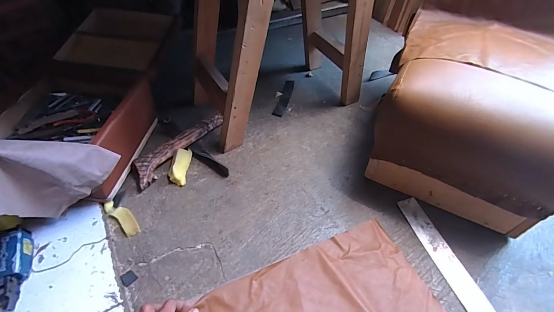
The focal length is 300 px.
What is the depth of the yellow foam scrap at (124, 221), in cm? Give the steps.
Edge pixels: (109, 201), (137, 233)
Physical span ≈ 9.3 cm
Apparent span = √((137 - 109)² + (233 - 201)²) = 43 px
Depth = focal length × physical span / apparent span = 300 × 9.3 / 43 = 64.9 cm
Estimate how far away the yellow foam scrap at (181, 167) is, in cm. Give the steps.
Edge pixels: (183, 148), (175, 184)
Physical span ≈ 8.8 cm
Apparent span = √((183 - 175)² + (184 - 148)²) = 37 px
Depth = focal length × physical span / apparent span = 300 × 8.8 / 37 = 71.4 cm
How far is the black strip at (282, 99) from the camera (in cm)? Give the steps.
Edge pixels: (291, 80), (277, 116)
Physical span ≈ 12.0 cm
Apparent span = √((291 - 277)² + (116 - 80)²) = 39 px
Depth = focal length × physical span / apparent span = 300 × 12.0 / 39 = 92.3 cm
